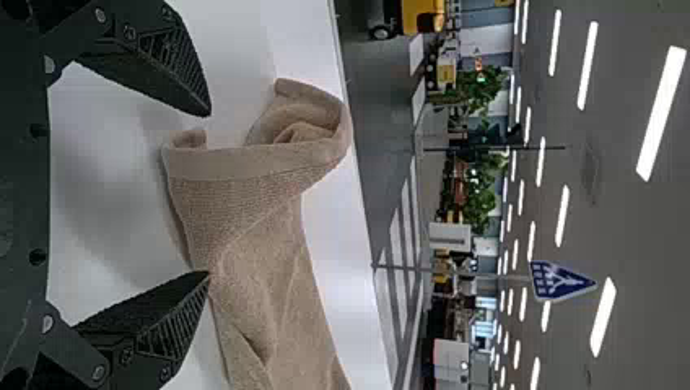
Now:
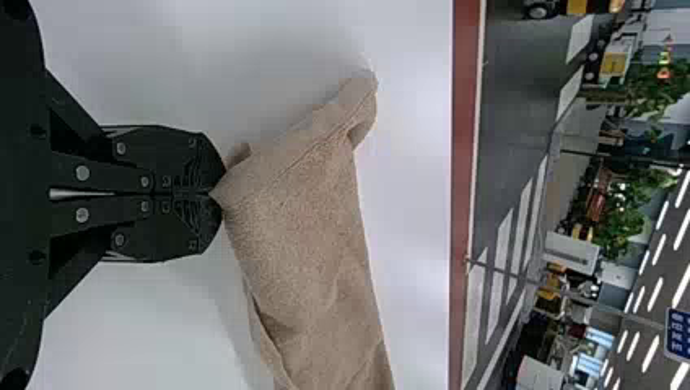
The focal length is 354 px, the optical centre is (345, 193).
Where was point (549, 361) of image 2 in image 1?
[455, 337]
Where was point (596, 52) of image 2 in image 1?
[431, 65]
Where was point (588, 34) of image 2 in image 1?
[422, 50]
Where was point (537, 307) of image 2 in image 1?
[435, 292]
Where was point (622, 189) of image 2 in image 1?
[474, 174]
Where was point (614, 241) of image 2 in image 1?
[479, 218]
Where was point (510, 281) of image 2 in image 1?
[409, 275]
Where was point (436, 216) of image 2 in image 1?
[354, 227]
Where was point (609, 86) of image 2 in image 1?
[446, 92]
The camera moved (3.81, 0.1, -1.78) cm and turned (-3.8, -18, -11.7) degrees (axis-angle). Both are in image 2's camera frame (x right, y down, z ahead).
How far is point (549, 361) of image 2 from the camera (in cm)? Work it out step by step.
In image 1: (455, 337)
Lens distortion: small
Corrected for the turn = (455, 337) rotated by (3.8, 18, 11.7) degrees = (553, 363)
Disparity in x = 553 - 549 = 4 px, too small to triangulate
Depth by eye ≈ 862.8 cm
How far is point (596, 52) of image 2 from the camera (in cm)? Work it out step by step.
In image 1: (431, 65)
Lens distortion: small
Corrected for the turn = (431, 65) rotated by (3.8, 18, 11.7) degrees = (601, 52)
Disparity in x = 601 - 596 = 5 px, too small to triangulate
Depth by eye ≈ 713.6 cm
